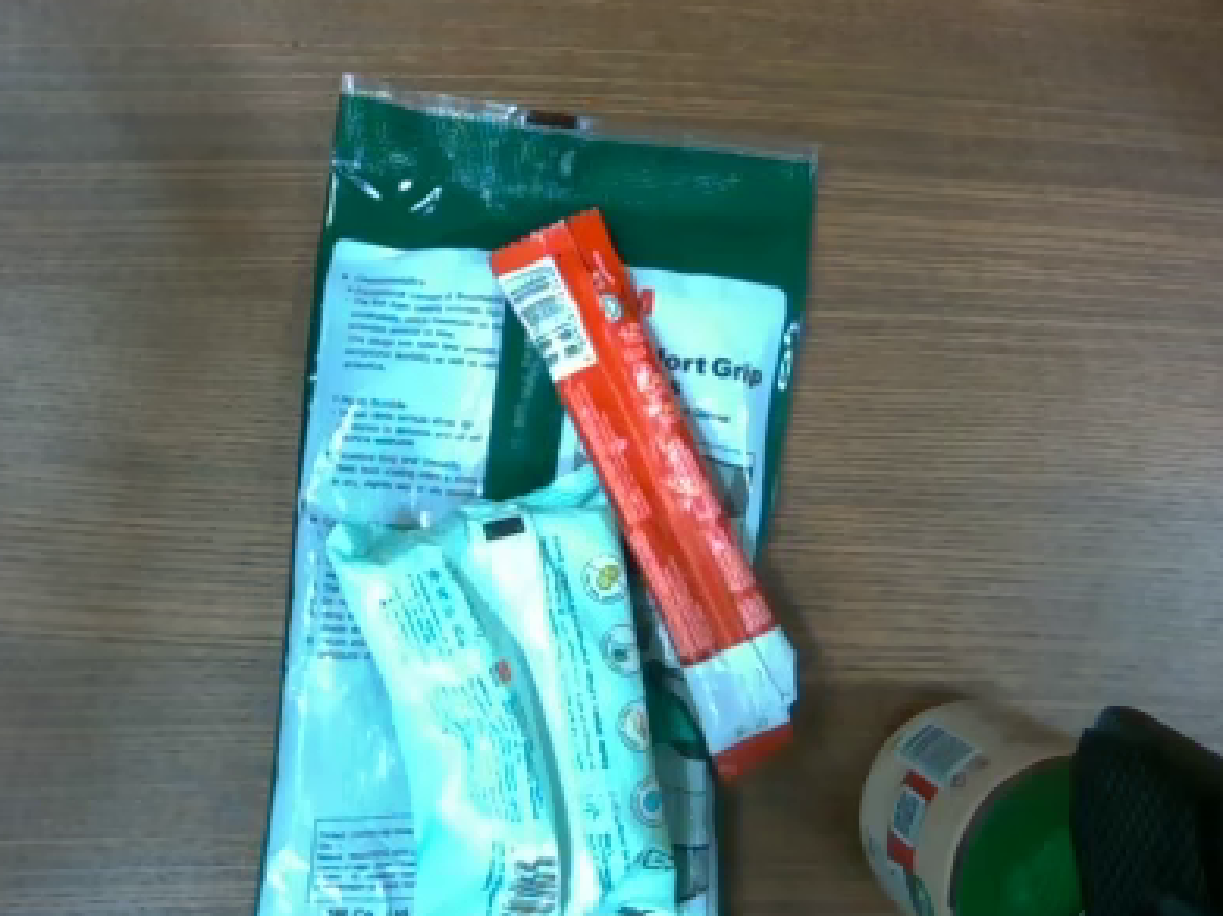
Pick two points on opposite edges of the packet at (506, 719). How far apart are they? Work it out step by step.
Physical span ≈ 6.1 cm
Opposite edges: (401, 742), (640, 691)
Span in the image = √((640 - 401)² + (742 - 691)²) = 244 px
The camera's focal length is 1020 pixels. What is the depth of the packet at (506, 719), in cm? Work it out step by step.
Depth = focal length × physical span / span in the image = 1020 × 6.1 / 244 = 25.5 cm
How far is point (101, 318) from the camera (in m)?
0.290
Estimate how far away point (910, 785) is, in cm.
26.8
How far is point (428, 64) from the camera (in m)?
0.300
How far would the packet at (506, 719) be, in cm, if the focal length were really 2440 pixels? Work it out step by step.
Depth = focal length × physical span / span in the image = 2440 × 6.1 / 244 = 61.0 cm
